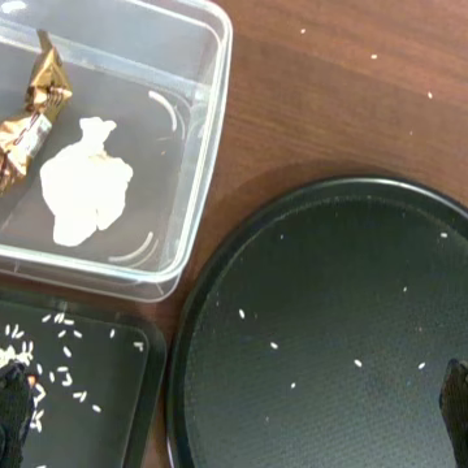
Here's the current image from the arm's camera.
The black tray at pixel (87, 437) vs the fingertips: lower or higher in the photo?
The black tray at pixel (87, 437) is lower in the photo.
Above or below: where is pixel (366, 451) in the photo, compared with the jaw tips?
Pixel (366, 451) appears below the jaw tips in the photo.
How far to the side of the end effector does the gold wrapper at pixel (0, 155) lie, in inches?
Approximately 6.6 in left.
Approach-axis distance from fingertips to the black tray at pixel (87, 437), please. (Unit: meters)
Approximately 0.134 m.
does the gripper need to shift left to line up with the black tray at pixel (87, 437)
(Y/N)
Y
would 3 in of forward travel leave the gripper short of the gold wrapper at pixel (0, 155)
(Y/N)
Y
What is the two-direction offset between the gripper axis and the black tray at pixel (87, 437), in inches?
It's 4.3 in left and 7.4 in down.
